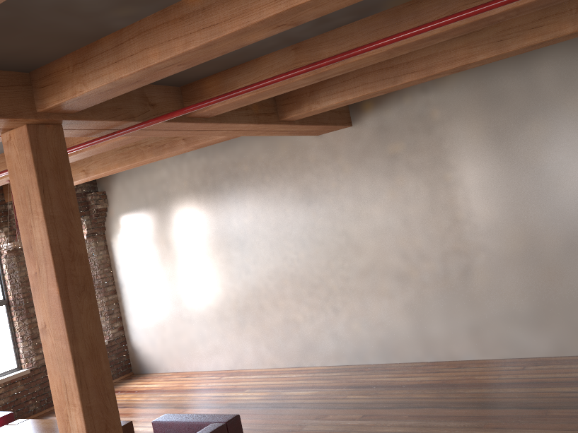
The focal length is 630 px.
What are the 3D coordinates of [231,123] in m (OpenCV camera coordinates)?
(-0.53, -0.87, 5.82)

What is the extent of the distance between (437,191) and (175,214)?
13.8ft

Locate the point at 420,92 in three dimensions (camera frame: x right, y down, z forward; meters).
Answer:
(1.58, -1.48, 7.48)

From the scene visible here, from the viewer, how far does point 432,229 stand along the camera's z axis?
299 inches

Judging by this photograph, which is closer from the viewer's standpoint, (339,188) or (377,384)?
(377,384)

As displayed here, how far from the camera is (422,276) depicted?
25.4 ft

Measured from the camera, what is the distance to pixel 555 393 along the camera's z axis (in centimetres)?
594

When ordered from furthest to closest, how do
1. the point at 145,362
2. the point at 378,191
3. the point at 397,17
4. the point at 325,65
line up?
the point at 145,362, the point at 378,191, the point at 397,17, the point at 325,65

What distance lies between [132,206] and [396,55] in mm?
6682

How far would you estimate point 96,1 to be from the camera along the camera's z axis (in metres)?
3.11

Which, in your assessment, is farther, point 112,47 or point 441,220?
point 441,220

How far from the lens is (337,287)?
838cm

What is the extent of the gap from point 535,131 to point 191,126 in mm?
3800

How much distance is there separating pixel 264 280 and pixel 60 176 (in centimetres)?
502

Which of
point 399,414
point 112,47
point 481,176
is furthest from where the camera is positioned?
point 481,176

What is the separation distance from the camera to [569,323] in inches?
272

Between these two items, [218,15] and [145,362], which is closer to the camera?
[218,15]

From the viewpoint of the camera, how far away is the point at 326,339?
8557 mm

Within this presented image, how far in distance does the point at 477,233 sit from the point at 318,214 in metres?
2.11

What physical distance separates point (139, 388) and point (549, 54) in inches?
285

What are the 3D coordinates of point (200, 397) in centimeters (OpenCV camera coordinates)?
(-117, 239, 830)

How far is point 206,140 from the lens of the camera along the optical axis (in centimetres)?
705

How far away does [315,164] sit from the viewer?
8.34 meters
